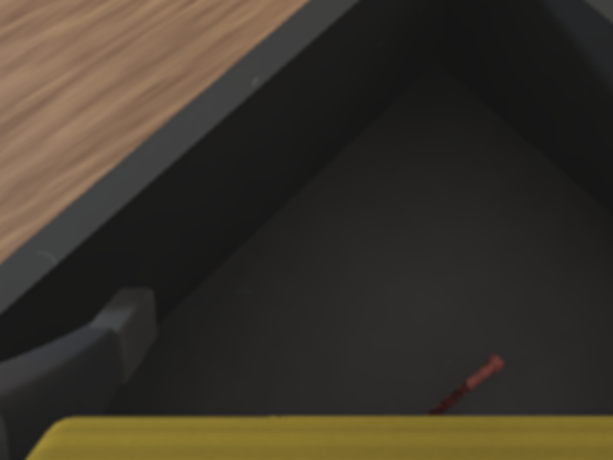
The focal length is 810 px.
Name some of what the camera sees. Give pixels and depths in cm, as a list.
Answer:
- bin (445,236): 24.9 cm
- bolt (468,386): 23.3 cm

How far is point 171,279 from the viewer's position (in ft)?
0.744

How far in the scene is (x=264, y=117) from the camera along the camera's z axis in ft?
0.625

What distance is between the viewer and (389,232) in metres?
0.250

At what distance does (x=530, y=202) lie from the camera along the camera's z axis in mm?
250

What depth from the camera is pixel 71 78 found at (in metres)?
0.274

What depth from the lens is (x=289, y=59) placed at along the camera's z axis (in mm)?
177

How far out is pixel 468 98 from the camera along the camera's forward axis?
10.25 inches
